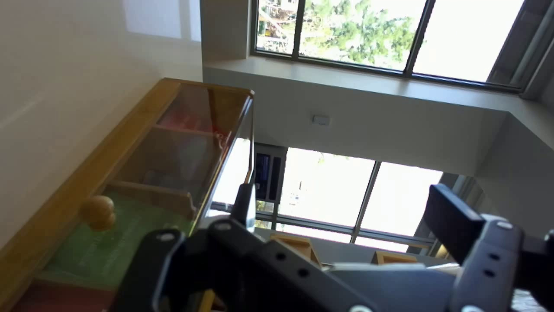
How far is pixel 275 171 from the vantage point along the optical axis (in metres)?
2.67

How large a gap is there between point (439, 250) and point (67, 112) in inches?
137.38

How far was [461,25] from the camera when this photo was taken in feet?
7.24

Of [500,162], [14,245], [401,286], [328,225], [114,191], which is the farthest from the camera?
[328,225]

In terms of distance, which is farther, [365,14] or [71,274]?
[365,14]

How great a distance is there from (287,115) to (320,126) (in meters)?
0.26

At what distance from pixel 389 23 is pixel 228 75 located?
3.902ft

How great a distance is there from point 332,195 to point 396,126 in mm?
1041

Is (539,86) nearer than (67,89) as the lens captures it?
No

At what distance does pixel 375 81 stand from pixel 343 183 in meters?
1.04

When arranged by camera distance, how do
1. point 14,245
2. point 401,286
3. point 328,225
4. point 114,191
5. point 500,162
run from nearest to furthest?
point 401,286
point 14,245
point 114,191
point 500,162
point 328,225

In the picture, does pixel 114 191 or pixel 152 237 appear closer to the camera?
pixel 152 237

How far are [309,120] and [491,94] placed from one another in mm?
1303

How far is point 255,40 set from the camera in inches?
94.44

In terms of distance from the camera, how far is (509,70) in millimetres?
2350

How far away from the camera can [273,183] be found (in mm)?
2756

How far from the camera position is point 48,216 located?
18.7 cm

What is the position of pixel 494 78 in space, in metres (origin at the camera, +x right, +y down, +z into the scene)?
(1.612, -0.595, 2.392)

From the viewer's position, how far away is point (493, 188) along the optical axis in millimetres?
2129

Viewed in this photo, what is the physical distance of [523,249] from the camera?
0.353ft

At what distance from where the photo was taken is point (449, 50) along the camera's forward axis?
2.31 meters

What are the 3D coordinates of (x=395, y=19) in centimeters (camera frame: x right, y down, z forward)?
(80.6, -96.0, 221.8)

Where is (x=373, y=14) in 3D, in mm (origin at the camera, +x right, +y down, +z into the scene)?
(653, -997, 2220)
